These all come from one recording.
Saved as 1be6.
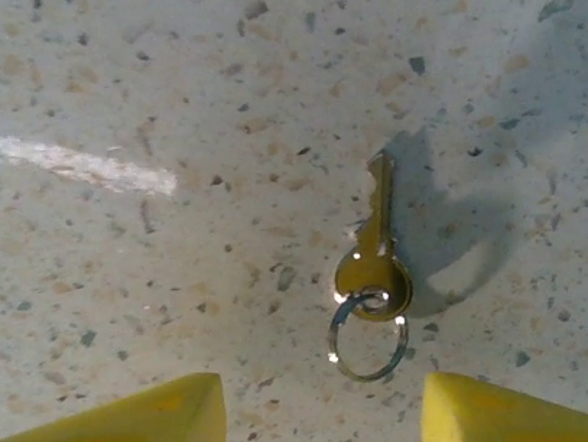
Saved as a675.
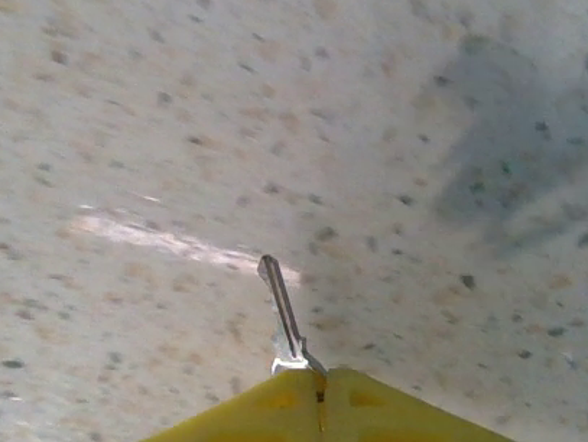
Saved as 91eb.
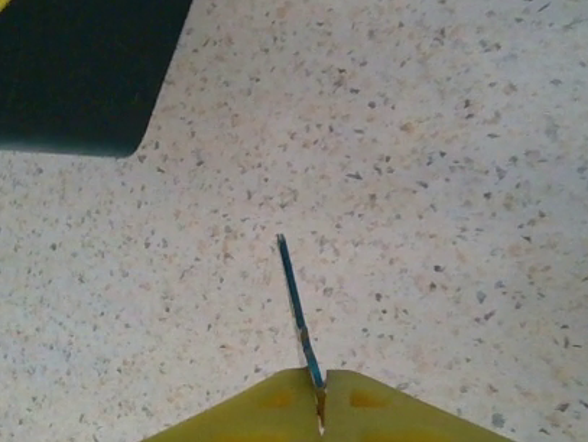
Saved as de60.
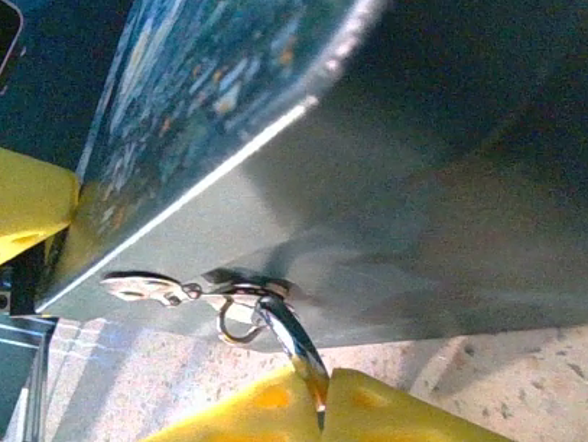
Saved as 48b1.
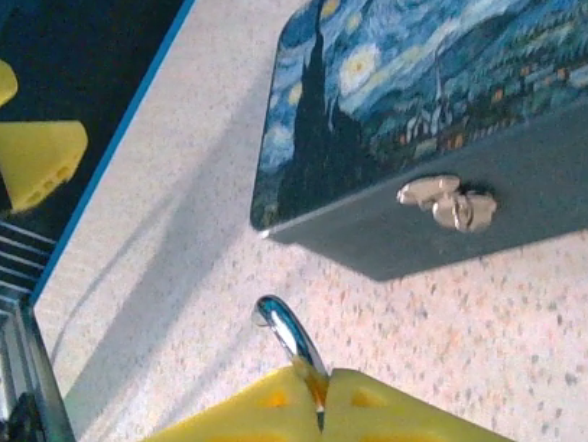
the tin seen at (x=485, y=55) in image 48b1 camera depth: 173 mm
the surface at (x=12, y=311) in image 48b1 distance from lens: 770 mm
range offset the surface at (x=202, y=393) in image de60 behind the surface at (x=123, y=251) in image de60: 151 mm
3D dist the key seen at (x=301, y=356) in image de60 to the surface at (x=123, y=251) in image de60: 32 mm
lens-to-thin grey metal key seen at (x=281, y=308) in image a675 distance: 109 mm
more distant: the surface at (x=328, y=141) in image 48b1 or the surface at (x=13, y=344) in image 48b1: The surface at (x=13, y=344) in image 48b1
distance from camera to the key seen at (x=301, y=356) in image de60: 91 mm
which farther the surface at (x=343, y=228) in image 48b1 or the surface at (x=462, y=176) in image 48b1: The surface at (x=343, y=228) in image 48b1
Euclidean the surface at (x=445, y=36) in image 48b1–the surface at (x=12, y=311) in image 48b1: 742 mm
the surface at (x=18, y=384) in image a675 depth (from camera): 135 mm
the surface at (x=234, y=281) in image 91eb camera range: 206 mm
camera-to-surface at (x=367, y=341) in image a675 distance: 107 mm
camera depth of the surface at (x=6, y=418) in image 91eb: 292 mm
